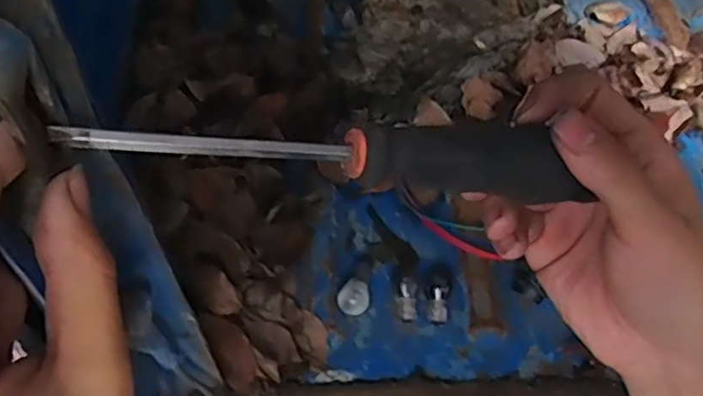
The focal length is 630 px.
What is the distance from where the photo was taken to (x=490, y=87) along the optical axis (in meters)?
0.609

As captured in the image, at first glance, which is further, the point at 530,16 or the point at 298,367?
the point at 530,16

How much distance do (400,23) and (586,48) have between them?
0.195 metres

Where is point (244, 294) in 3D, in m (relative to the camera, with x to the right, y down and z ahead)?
(-0.083, 0.075, 0.489)

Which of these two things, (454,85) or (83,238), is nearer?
(83,238)

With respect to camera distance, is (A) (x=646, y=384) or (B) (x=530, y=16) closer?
(A) (x=646, y=384)

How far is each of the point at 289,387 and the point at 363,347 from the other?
0.063 meters

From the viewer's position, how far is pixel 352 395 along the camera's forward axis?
1.531 feet

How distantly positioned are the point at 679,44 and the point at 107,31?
56.5 centimetres

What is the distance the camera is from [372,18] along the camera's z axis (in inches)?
26.47

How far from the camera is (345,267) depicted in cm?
51.8

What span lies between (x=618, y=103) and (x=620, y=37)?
0.472 m

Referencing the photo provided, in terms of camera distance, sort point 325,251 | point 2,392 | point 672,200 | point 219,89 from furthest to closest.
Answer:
1. point 219,89
2. point 325,251
3. point 672,200
4. point 2,392

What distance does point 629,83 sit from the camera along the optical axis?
0.625m

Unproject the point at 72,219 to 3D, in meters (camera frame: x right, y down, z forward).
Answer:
(-0.073, 0.006, 0.167)

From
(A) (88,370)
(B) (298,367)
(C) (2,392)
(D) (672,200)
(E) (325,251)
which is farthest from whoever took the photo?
(E) (325,251)

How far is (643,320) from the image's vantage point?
24.4 centimetres

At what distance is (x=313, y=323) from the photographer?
485mm

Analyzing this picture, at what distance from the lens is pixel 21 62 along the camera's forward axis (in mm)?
162

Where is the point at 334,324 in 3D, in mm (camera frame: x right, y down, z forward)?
(-13, 97, 487)

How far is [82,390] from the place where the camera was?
0.153 meters

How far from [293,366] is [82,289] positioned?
0.321 meters

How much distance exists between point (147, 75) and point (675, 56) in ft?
1.739
